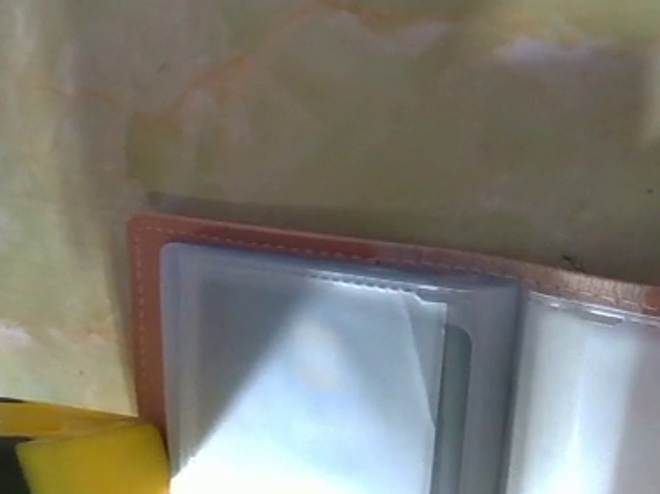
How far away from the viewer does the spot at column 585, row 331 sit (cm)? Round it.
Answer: 10 cm
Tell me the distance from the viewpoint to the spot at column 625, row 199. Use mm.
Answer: 102 mm
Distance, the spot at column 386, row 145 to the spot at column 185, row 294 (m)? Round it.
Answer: 0.05 m
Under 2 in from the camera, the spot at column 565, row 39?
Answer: no
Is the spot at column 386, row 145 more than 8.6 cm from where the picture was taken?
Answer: yes
